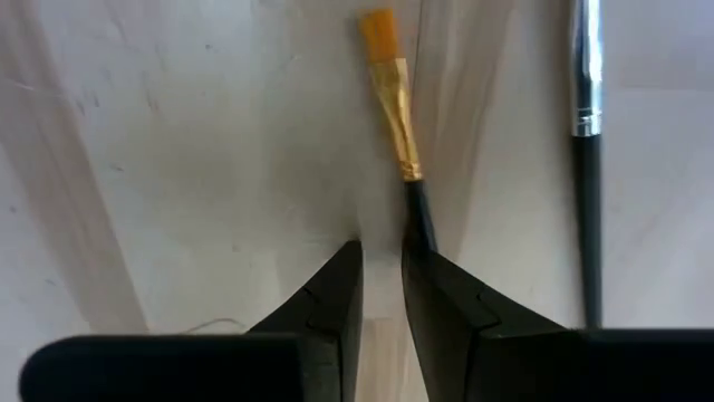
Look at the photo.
Work out how far the orange-bristled brush at (x=389, y=91) is from the camera's viewpoint.
Its depth is about 3.5 in.
Please verify whether the lens is less than 8 in from the counter at (x=167, y=133).
Yes
From this vantage point, how far off is point (x=505, y=271)?
Point (x=505, y=271) sits about 4.7 in away.
What's the distance from my viewpoint to point (x=55, y=60)?
It's 3.1 in away.
the camera and point (x=481, y=128) less than 2.7 in apart?
No
How far away does point (x=326, y=108) sit from the point where this was shot?
About 3.5 in.
